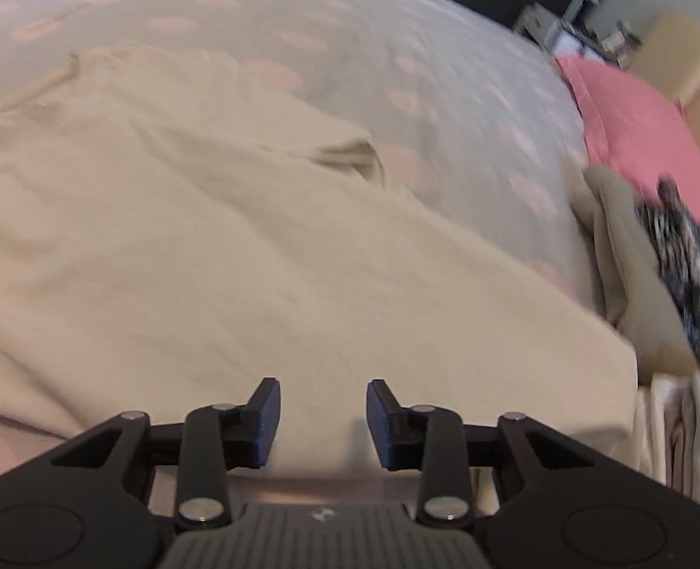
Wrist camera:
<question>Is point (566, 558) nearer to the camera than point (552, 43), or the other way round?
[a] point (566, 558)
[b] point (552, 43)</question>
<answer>a</answer>
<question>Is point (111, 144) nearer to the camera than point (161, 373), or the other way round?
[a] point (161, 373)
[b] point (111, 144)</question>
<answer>a</answer>
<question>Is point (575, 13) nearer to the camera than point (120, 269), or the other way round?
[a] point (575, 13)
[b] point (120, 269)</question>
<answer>b</answer>
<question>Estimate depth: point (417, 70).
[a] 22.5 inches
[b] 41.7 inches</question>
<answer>a</answer>
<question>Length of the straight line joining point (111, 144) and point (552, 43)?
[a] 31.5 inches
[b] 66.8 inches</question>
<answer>b</answer>
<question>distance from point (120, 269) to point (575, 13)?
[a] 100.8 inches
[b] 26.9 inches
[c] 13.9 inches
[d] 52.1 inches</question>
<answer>a</answer>
